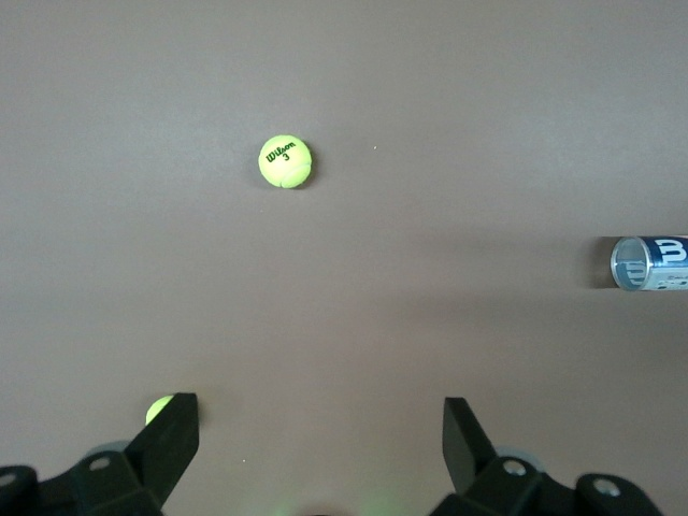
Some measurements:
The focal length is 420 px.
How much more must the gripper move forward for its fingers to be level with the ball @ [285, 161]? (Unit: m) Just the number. 0.375
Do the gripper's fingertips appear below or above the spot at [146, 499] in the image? above
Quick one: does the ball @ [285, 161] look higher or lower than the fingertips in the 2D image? higher
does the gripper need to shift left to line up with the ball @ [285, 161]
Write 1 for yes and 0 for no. 1
